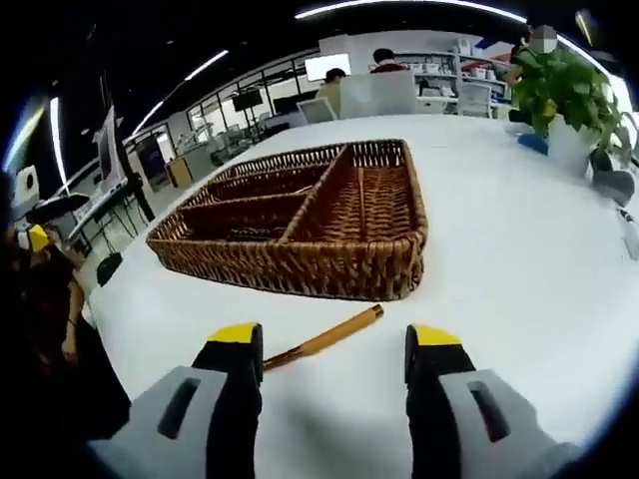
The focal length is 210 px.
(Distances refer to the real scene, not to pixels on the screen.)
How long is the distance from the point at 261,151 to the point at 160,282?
612 millimetres

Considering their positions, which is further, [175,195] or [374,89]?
[175,195]

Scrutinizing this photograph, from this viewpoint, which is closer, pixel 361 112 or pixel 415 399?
pixel 415 399

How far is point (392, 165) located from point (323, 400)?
1.082 ft

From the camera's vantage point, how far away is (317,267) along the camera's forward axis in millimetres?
142

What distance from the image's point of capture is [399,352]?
0.363 ft

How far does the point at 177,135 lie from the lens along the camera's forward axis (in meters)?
4.35

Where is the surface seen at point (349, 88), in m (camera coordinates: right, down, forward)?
(0.111, -0.834, 1.001)

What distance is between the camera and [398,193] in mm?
254

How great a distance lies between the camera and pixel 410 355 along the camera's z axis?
0.08m

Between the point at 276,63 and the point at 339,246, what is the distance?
589.6cm

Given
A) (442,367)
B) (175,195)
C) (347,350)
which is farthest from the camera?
(175,195)

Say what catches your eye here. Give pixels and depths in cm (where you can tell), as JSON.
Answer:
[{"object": "potted plant", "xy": [564, 96]}, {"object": "basket wall", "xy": [290, 269], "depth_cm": 15.1}]

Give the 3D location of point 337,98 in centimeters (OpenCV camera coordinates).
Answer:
(7.4, -136.5, 181.7)

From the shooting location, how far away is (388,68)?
146.3 centimetres

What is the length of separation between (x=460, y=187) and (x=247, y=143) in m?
5.05

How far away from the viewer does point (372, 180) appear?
299 millimetres

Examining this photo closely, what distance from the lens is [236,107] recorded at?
10.565 ft
